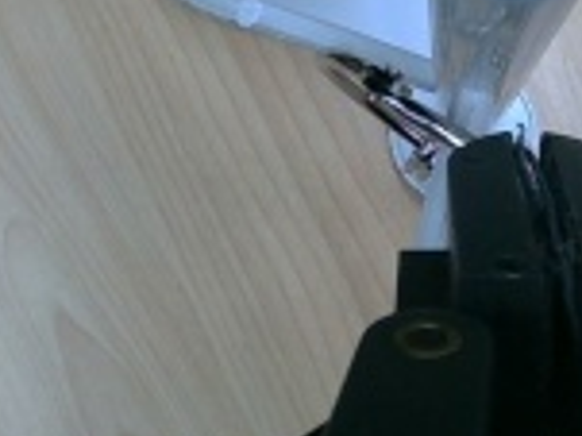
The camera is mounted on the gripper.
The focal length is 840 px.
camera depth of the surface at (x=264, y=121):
0.348 metres
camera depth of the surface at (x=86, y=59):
0.362 metres
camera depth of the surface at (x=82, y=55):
0.362 metres
